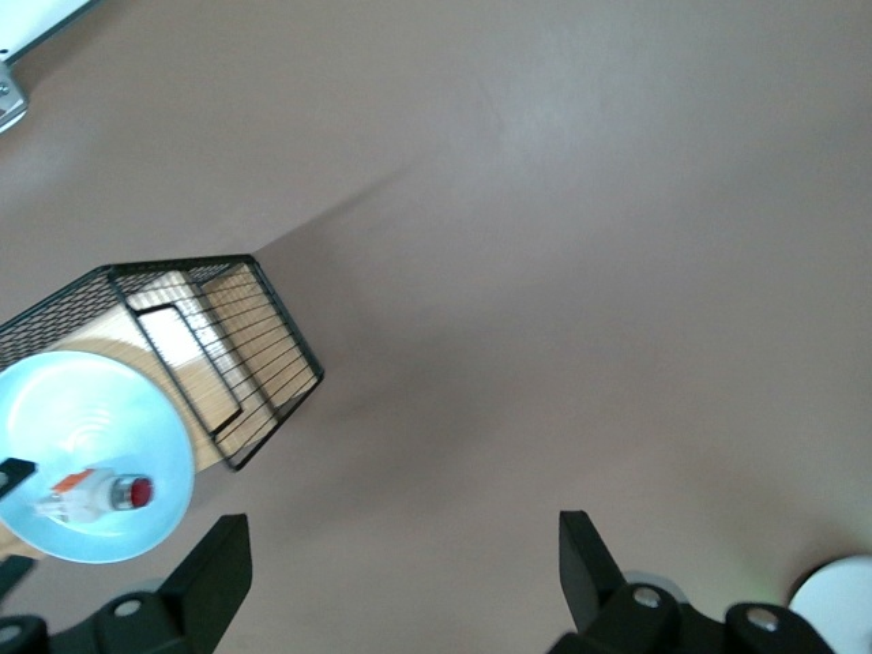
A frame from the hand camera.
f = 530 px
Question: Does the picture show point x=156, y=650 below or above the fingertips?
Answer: Point x=156, y=650 appears below the fingertips in the picture.

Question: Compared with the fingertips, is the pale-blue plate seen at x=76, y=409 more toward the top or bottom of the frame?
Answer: The pale-blue plate seen at x=76, y=409 is nearer the top of the frame than the fingertips.

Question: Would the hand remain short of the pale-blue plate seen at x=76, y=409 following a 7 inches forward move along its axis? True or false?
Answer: true

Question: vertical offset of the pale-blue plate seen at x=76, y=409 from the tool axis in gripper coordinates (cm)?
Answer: Move 3.8 centimeters down.

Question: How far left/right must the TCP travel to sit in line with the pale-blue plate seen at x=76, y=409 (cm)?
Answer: My estimate is 28.8 centimeters to the left.

